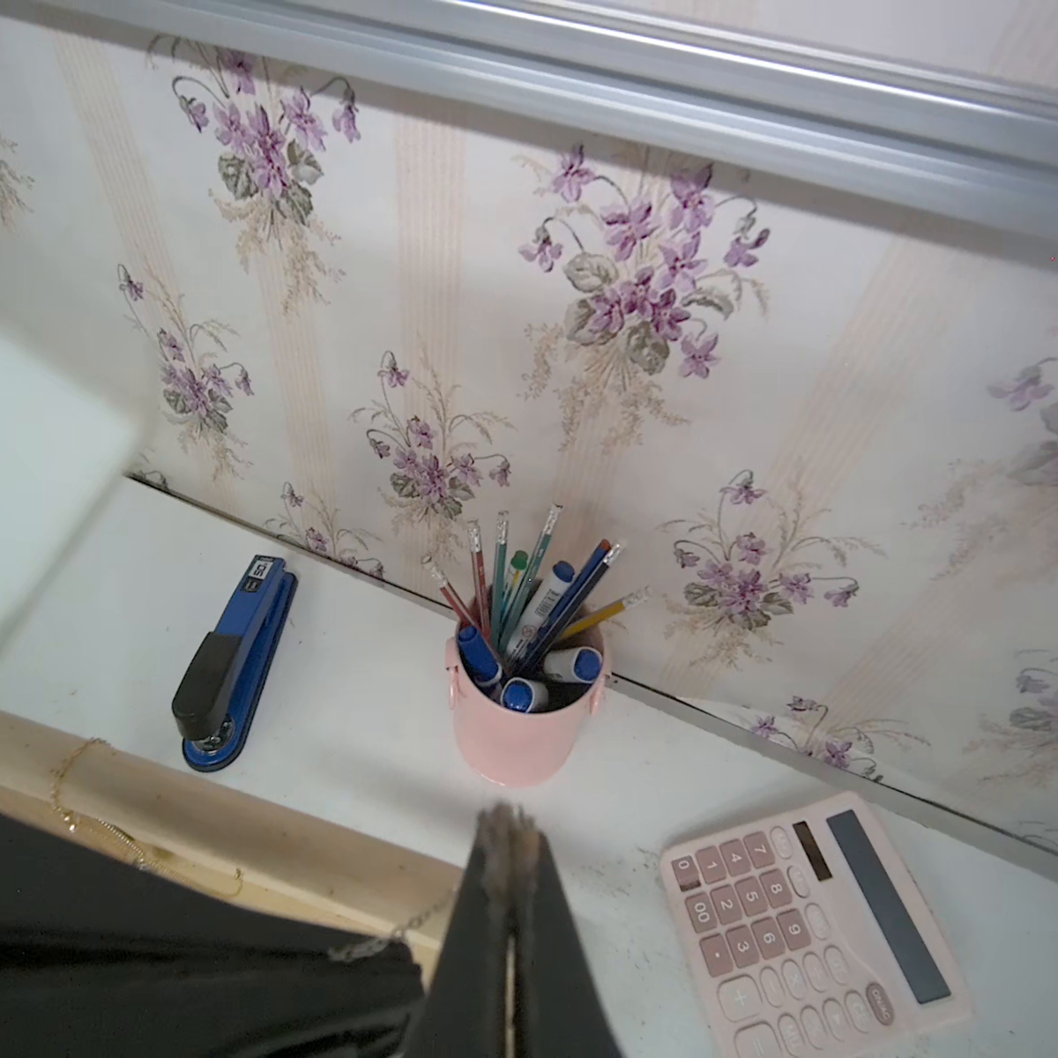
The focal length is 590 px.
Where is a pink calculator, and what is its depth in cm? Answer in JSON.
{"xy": [815, 945], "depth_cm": 36.1}
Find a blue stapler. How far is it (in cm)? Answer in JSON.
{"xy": [216, 699], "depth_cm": 38.9}
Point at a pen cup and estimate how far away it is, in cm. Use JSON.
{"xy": [516, 747], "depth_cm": 37.0}
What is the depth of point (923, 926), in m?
0.355
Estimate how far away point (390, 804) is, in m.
0.411
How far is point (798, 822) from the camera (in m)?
0.402
